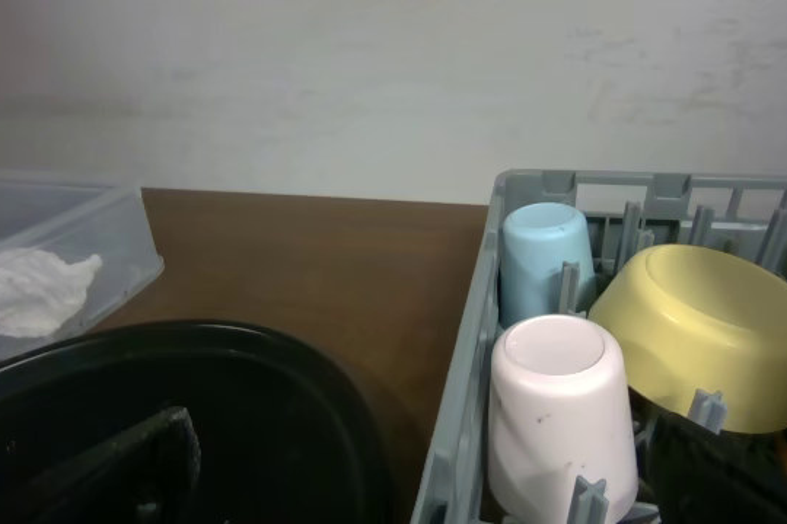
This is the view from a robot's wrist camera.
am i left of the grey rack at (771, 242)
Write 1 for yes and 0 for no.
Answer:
1
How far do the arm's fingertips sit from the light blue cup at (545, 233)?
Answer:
0.243 m
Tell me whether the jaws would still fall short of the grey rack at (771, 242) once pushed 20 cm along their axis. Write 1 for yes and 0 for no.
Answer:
1
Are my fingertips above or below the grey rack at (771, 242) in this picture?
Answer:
below
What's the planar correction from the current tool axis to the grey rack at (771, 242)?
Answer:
right by 0.282 m / down by 0.072 m
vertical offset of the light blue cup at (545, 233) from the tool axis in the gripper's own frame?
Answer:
down by 0.044 m
